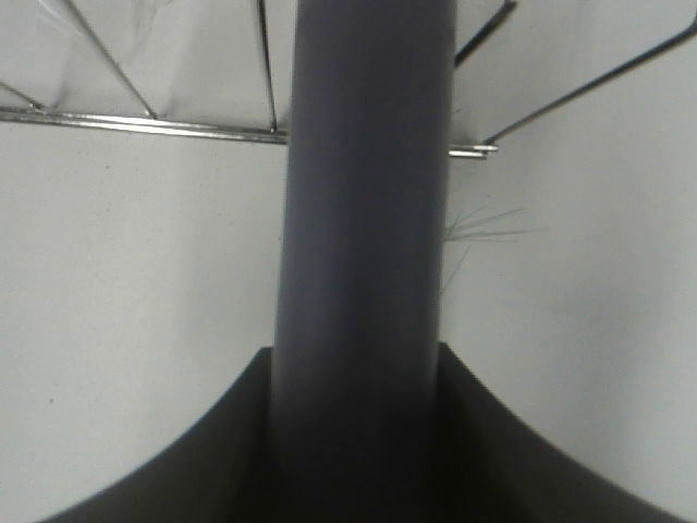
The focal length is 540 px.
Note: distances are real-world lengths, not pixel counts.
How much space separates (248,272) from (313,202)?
10.0 cm

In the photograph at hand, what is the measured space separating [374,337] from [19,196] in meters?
0.150

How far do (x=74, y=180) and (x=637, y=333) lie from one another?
212 mm

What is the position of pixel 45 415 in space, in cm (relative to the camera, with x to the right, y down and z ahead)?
(-10.3, 5.9, 18.7)

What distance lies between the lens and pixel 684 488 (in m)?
0.214

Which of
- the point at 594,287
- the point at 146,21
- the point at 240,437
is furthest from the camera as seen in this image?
the point at 594,287

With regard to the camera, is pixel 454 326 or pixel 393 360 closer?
pixel 393 360

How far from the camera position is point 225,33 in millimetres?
189

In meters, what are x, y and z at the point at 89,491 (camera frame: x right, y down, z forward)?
(-0.089, 0.086, 0.190)

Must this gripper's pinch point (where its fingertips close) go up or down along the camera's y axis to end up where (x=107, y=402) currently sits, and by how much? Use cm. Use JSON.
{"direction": "down", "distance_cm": 2.4}

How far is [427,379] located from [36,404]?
6.02 inches

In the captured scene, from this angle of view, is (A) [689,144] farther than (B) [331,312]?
Yes

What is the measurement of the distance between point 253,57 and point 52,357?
124 mm

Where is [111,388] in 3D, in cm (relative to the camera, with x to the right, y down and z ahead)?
(-8.2, 5.0, 19.0)

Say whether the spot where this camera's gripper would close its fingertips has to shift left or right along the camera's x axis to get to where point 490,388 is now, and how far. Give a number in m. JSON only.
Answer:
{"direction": "right", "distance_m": 0.053}

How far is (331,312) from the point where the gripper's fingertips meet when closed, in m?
0.033

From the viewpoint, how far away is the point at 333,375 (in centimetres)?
9.2

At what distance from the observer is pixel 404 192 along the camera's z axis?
0.315 feet

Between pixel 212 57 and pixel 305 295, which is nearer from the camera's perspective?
pixel 305 295

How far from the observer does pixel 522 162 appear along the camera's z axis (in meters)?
0.202

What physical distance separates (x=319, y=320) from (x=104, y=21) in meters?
0.148

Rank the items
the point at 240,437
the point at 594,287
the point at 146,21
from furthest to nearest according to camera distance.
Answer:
the point at 594,287
the point at 146,21
the point at 240,437

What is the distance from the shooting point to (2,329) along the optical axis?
185mm

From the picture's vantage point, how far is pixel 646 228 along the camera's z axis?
0.208 meters

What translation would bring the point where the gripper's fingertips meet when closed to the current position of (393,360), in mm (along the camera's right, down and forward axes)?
(7, -11, -27)

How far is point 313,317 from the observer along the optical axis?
3.77 inches

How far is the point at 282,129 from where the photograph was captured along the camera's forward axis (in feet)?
0.629
